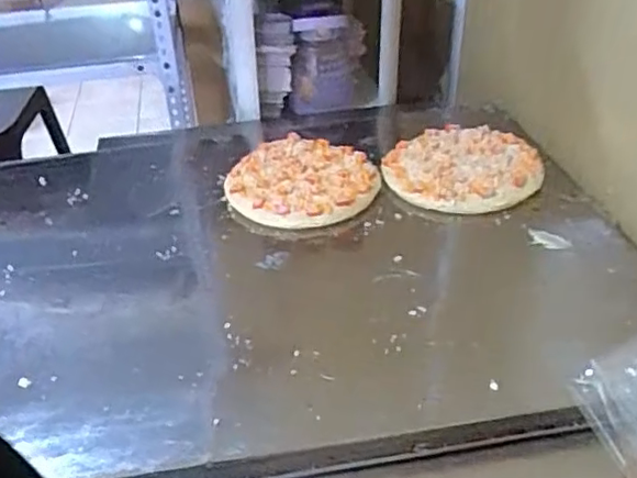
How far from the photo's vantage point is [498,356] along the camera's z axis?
0.65 meters

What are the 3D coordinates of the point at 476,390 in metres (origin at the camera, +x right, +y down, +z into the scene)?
(0.142, 0.137, 0.606)

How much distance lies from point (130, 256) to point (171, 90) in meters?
0.57

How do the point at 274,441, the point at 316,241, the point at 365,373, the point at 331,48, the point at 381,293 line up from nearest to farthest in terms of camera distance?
1. the point at 274,441
2. the point at 365,373
3. the point at 381,293
4. the point at 316,241
5. the point at 331,48

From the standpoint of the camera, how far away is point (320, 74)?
1194 millimetres

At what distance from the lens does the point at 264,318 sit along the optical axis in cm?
69.5

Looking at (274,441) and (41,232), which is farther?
(41,232)

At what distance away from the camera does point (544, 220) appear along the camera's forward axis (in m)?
0.83

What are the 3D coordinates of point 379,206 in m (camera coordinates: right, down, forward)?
(0.077, -0.042, 0.848)

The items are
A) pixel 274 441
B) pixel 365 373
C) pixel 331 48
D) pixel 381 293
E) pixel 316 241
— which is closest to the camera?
pixel 274 441

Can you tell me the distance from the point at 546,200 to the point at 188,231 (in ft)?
1.49

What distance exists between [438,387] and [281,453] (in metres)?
0.16

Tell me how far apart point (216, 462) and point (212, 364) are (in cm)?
11.9

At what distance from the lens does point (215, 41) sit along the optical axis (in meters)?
1.47

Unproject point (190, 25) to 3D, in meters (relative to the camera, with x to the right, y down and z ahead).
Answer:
(-0.290, -0.481, 1.487)

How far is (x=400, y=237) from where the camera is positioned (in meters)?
0.82

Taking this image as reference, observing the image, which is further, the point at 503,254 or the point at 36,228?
the point at 36,228

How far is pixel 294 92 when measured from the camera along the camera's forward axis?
1.16 m

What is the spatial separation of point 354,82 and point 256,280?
24.26 inches

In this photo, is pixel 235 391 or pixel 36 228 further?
pixel 36 228

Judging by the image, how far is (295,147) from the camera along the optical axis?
0.94 m

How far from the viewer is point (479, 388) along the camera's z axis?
607 mm

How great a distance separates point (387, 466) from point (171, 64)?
92.1 centimetres
